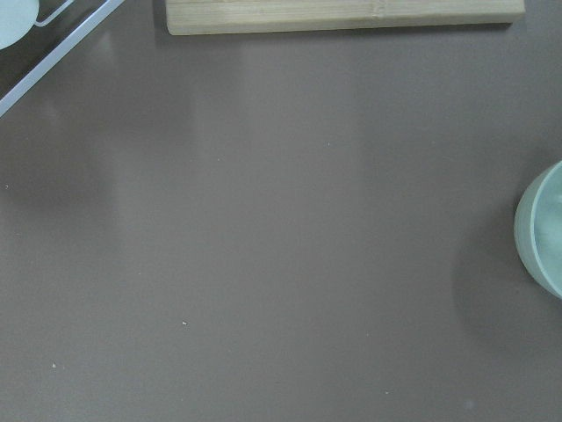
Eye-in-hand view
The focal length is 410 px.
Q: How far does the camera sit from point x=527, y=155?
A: ~38.6 cm
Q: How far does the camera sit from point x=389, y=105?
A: ~37.4 cm
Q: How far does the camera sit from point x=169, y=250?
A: ~34.5 cm
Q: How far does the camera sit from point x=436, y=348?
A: ~36.4 cm
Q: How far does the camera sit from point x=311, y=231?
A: ~35.9 cm
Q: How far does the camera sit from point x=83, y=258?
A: ~33.7 cm
